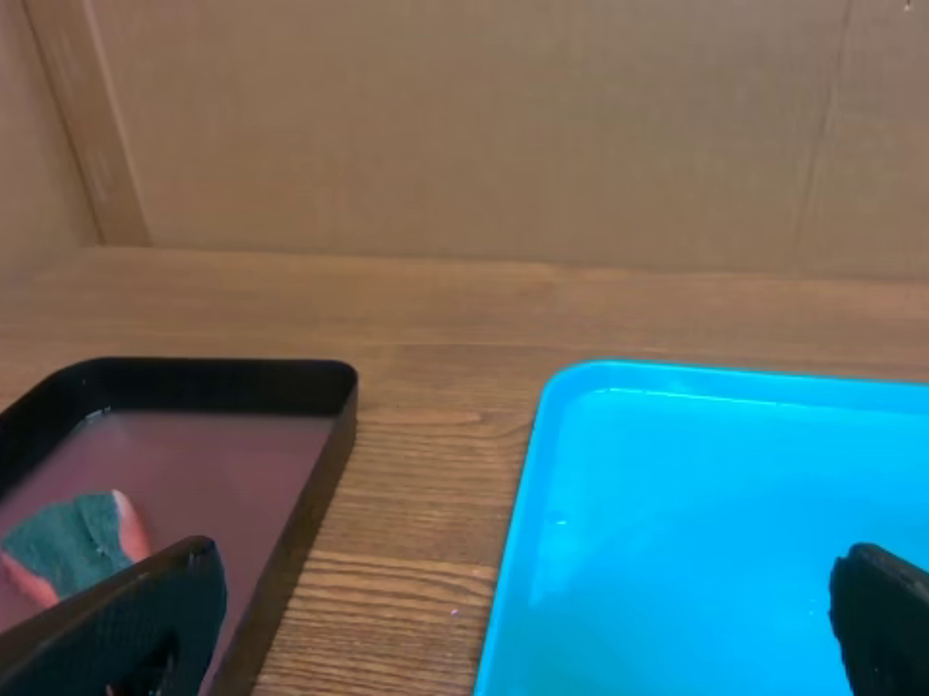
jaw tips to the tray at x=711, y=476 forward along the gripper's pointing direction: 21 cm
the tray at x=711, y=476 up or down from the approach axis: down
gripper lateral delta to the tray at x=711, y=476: 10 cm to the right
